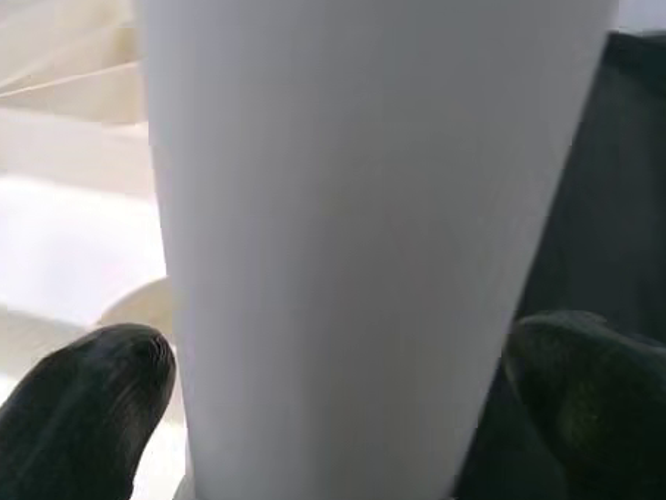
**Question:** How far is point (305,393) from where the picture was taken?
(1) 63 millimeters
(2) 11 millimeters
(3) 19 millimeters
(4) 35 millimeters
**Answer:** 1

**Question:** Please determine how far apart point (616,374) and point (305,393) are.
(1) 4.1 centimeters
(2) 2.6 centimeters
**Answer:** 1

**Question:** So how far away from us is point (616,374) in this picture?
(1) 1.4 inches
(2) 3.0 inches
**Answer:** 2

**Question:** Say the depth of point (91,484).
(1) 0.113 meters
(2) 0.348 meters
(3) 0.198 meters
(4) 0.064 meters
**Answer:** 4

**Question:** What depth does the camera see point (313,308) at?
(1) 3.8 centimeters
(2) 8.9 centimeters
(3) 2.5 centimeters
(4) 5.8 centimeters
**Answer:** 4

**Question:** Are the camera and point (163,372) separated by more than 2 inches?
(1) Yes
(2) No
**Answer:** 1

